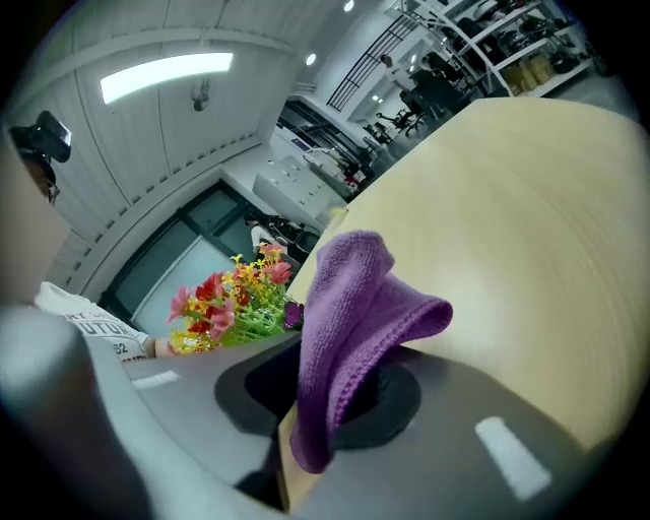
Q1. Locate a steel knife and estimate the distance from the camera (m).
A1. The camera can't see the steel knife from here.

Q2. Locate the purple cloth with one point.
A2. column 356, row 314

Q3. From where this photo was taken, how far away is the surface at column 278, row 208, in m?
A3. around 2.44m

